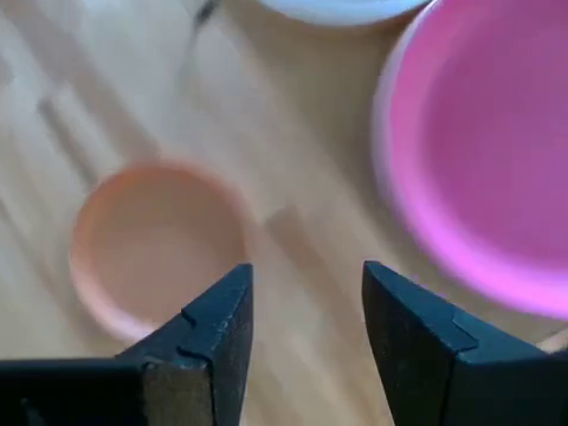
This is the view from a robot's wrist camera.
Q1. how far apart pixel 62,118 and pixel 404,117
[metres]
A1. 0.368 metres

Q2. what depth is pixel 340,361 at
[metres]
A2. 0.397 metres

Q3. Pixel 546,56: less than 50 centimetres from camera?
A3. Yep

